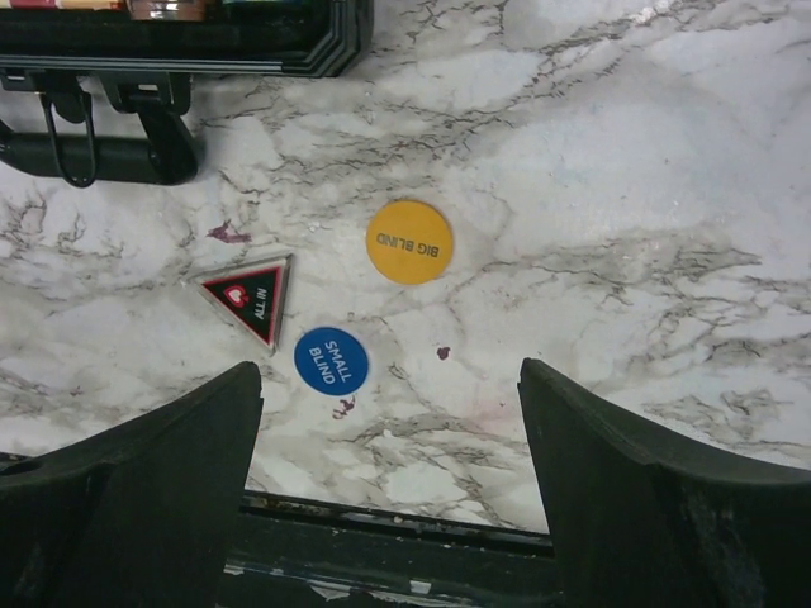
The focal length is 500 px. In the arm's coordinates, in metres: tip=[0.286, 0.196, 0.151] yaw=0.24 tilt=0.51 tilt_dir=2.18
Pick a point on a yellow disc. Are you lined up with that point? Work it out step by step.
Yellow disc: at (409, 240)
Spot straight below the gripper: (449, 250)
Offset right in the image ≈ -0.021 m
Offset up in the image ≈ 0.005 m
Image right, in the arm's axes = (cos(yaw), sin(yaw)) = (cos(0.24), sin(0.24)) = (0.971, 0.238)
Image up, in the arm's axes = (-sin(yaw), cos(yaw)) = (-0.238, 0.971)
Move = offset right * image right + offset up * image up = -0.021 * (0.971, 0.238) + 0.005 * (-0.238, 0.971) = (-0.022, 0.000) m
Goal = tip + move = (0.286, 0.196) + (-0.022, 0.000) = (0.264, 0.196) m
Distance to move = sqrt((-0.022)^2 + 0.000^2) = 0.022 m
Lined up (within 0.02 m)? 0.022 >= 0.02, so no
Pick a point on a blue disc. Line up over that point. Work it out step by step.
Blue disc: at (331, 357)
Spot straight below the gripper: (449, 250)
Offset right in the image ≈ -0.075 m
Offset up in the image ≈ -0.073 m
Image right, in the arm's axes = (cos(yaw), sin(yaw)) = (cos(0.24), sin(0.24)) = (0.971, 0.238)
Image up, in the arm's axes = (-sin(yaw), cos(yaw)) = (-0.238, 0.971)
Move = offset right * image right + offset up * image up = -0.075 * (0.971, 0.238) + (-0.073) * (-0.238, 0.971) = (-0.055, -0.089) m
Goal = tip + move = (0.286, 0.196) + (-0.055, -0.089) = (0.231, 0.107) m
Distance to move = sqrt((-0.055)^2 + (-0.089)^2) = 0.105 m
Lined up already (within 0.02 m)? 0.105 >= 0.02, so no
